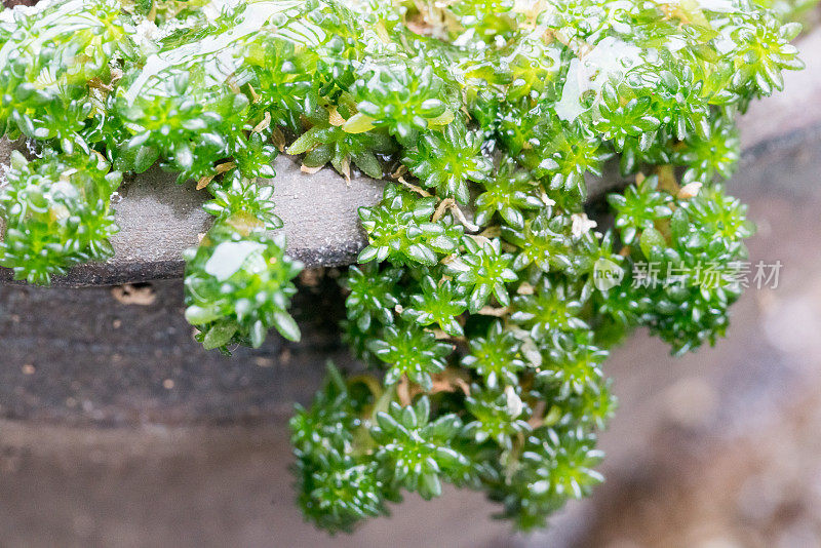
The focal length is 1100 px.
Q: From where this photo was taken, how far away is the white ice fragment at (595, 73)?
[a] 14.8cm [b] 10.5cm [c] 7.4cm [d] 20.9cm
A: d
